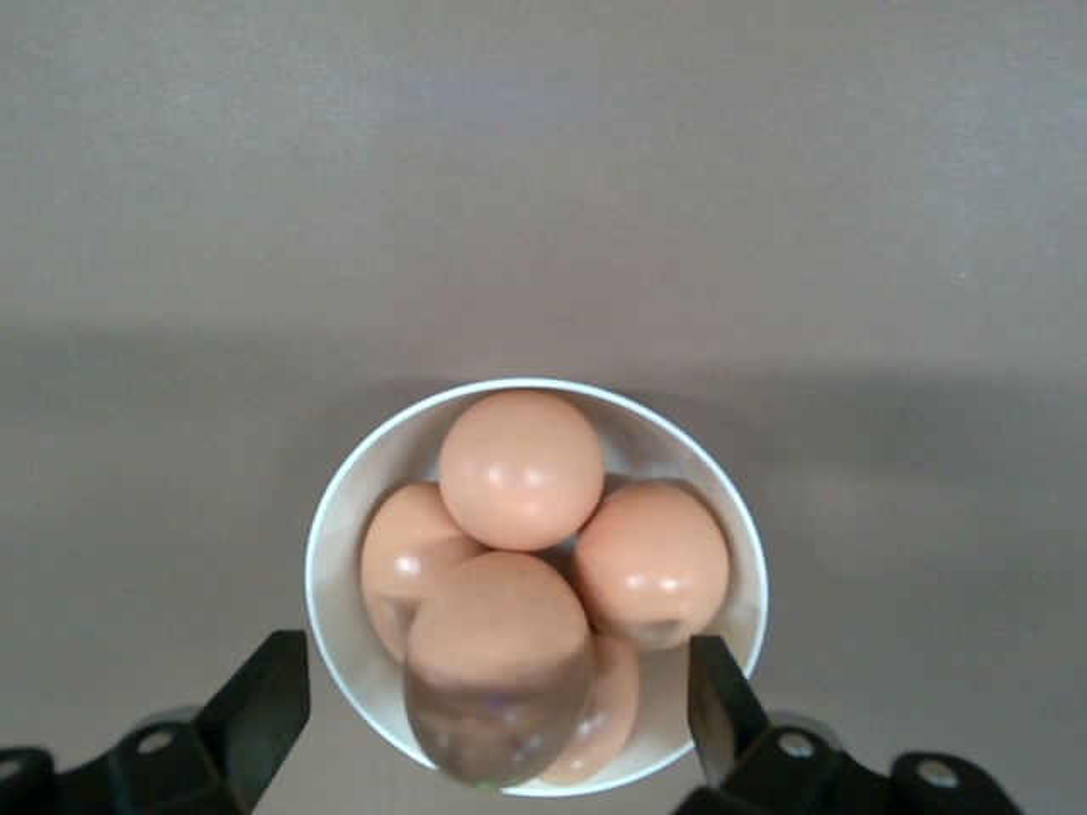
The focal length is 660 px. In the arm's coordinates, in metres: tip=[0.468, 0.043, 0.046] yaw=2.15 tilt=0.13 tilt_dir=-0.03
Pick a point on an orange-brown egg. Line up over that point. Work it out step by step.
Orange-brown egg: at (500, 646)
Going straight down, the gripper lands at: (504, 649)
Offset right in the picture ≈ 0.002 m
Offset up in the picture ≈ 0.014 m
Picture right, in the arm's axes = (cos(yaw), sin(yaw)) = (cos(2.15), sin(2.15)) = (-0.547, 0.837)
Picture up, in the arm's axes = (-sin(yaw), cos(yaw)) = (-0.837, -0.547)
Move = offset right × picture right + offset up × picture up = 0.002 × (-0.547, 0.837) + 0.014 × (-0.837, -0.547) = (-0.013, -0.006) m
Target = tip + move = (0.468, 0.043) + (-0.013, -0.006) = (0.455, 0.037) m
Distance to move = √((-0.013)² + (-0.006)²) = 0.014 m
Lined up to begin with (within 0.02 m)? 0.014 < 0.02, so yes
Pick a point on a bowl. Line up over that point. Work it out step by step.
Bowl: at (642, 442)
Going straight down, the gripper lands at: (504, 649)
Offset right in the picture ≈ 0.036 m
Offset up in the picture ≈ 0.046 m
Picture right, in the arm's axes = (cos(yaw), sin(yaw)) = (cos(2.15), sin(2.15)) = (-0.547, 0.837)
Picture up, in the arm's axes = (-sin(yaw), cos(yaw)) = (-0.837, -0.547)
Move = offset right × picture right + offset up × picture up = 0.036 × (-0.547, 0.837) + 0.046 × (-0.837, -0.547) = (-0.058, 0.005) m
Target = tip + move = (0.468, 0.043) + (-0.058, 0.005) = (0.410, 0.048) m
Distance to move = √((-0.058)² + 0.005²) = 0.058 m
Lined up to begin with (within 0.02 m)? 0.058 ≥ 0.02, so no
